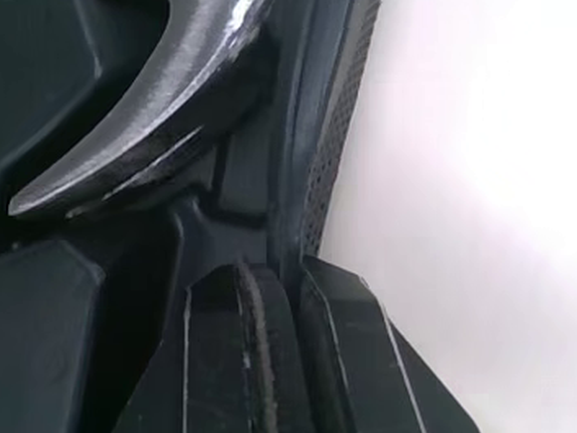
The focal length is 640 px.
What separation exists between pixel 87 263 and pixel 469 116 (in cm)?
6.5

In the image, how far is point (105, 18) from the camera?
0.097 metres

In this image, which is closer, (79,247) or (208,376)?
(208,376)

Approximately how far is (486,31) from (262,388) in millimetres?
72

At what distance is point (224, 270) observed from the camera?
8.6cm

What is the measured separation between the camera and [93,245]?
10.0cm

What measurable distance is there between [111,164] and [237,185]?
0.85 inches

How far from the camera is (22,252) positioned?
10.2cm

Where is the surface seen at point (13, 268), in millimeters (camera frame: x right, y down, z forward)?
(-46, 9, 102)

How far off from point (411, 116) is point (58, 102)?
57mm

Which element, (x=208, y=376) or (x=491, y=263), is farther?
(x=491, y=263)

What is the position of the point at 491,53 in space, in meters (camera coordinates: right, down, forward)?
(0.032, -0.026, 0.106)

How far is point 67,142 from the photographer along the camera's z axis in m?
0.098

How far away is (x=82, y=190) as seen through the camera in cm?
9.7

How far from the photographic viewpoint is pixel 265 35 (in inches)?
3.61

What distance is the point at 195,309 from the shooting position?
0.075m

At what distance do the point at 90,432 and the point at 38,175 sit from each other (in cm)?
4.1

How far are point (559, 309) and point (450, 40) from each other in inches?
1.80

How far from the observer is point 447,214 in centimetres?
10.5

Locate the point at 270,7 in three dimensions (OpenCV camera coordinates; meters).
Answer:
(-0.003, -0.029, 0.089)
